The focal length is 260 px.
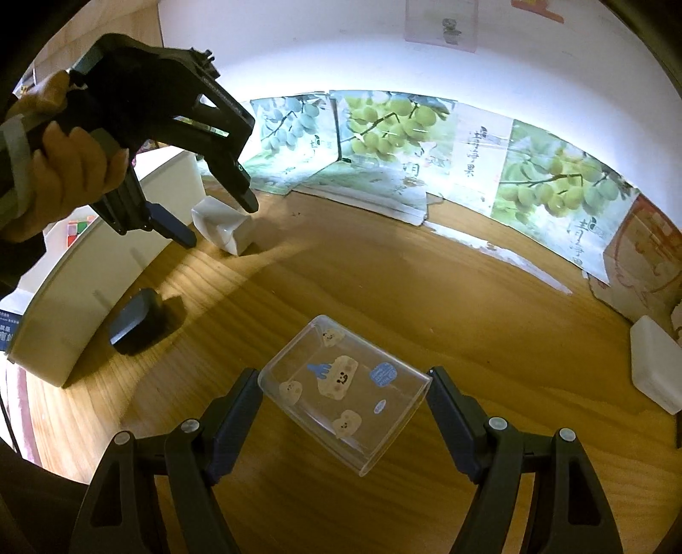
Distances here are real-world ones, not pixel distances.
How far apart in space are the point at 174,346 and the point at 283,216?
0.520ft

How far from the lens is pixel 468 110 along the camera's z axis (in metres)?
0.187

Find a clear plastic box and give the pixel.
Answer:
(341, 392)

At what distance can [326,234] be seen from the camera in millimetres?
227

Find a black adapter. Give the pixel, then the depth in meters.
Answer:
[137, 319], 0.158 meters

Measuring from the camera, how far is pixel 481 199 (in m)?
0.247

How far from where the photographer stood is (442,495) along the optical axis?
107 millimetres

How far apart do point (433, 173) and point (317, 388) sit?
0.269m

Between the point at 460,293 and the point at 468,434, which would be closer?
the point at 468,434

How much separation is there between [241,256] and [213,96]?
0.473ft

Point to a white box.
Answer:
(656, 366)

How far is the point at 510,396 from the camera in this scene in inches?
5.29

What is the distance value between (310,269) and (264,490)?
15.9 centimetres

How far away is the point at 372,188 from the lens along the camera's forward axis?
10.40 inches

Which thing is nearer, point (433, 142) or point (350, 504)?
point (350, 504)

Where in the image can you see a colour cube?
(76, 226)

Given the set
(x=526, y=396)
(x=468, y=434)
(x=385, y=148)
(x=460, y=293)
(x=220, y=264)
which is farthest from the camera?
(x=385, y=148)

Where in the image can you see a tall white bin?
(85, 290)

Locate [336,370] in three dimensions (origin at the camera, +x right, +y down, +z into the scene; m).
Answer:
(-0.003, 0.029, 0.111)

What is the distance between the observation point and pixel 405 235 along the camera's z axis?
0.721ft

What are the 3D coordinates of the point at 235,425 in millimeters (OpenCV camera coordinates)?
(-38, 43, 78)

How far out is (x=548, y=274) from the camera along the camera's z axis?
0.186 meters
